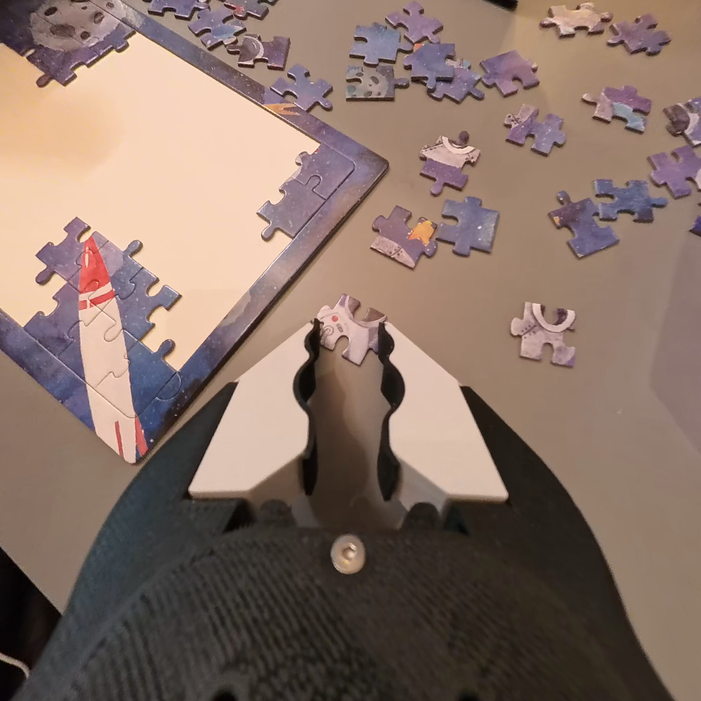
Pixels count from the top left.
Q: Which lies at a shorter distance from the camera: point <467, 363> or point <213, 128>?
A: point <467, 363>
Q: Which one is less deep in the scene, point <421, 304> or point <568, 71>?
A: point <421, 304>
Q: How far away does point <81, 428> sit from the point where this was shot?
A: ~14.4 cm
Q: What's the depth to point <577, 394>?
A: ~14.9 cm
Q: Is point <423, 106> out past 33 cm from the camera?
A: no
